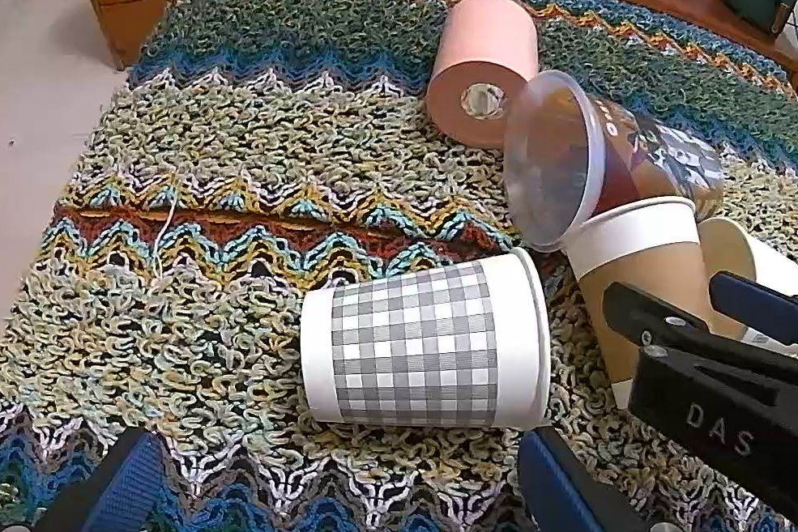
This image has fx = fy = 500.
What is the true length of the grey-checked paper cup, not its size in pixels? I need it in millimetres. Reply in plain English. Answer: The estimate for the length of the grey-checked paper cup is 84mm.
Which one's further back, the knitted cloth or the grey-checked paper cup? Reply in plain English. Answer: Of the knitted cloth and the grey-checked paper cup, the more distant from the viewpoint is the knitted cloth.
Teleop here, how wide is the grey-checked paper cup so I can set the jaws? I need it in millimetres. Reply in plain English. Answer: From the image, the width of the grey-checked paper cup is estimated at 56mm.
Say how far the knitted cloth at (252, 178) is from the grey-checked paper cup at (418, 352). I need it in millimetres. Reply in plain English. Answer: Measured in 3D, the distance from the knitted cloth to the grey-checked paper cup is 160mm.
